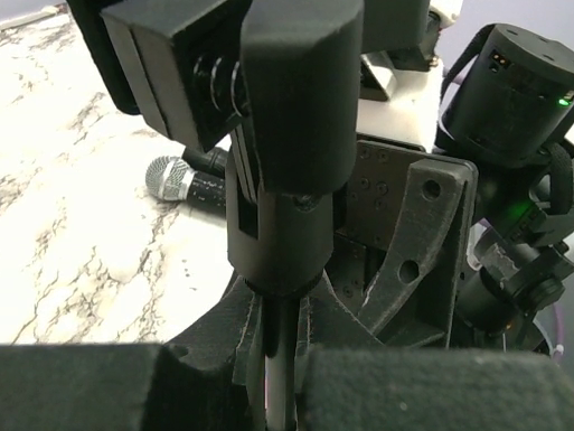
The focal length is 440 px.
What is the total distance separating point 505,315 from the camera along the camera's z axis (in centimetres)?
46.1

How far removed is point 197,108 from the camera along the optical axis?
0.223 feet

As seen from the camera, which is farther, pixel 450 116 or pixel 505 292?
pixel 505 292

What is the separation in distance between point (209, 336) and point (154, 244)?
0.398 metres

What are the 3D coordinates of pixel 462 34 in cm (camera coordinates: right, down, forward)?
(25.4, -26.2, 61.6)

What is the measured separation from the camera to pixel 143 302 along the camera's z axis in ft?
1.346

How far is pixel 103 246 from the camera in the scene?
0.442 meters

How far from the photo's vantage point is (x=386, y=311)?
0.169 metres

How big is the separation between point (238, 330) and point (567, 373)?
21.74 inches

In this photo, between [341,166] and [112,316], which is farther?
[112,316]

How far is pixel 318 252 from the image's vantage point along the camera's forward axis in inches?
3.89

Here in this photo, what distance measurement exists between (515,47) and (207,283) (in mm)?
342

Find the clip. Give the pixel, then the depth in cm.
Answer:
[294, 64], 5.4 cm

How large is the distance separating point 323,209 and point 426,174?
3.41 inches

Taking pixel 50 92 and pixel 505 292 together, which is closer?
pixel 505 292

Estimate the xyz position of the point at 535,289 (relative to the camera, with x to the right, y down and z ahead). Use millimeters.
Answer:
(241, 72, 412)

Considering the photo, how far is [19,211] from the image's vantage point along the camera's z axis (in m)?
0.444

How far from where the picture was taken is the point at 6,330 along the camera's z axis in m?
0.358
